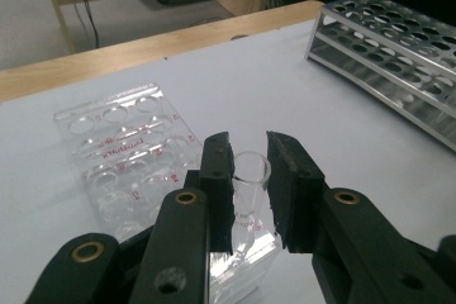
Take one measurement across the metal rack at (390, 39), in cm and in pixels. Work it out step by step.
True span ≈ 11.5 cm
Opposite edges: (392, 108), (447, 26)
Apparent span = √((447 - 392)² + (108 - 26)²) = 99 px
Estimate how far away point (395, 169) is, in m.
0.270
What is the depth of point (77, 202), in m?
0.227
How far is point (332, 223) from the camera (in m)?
0.067
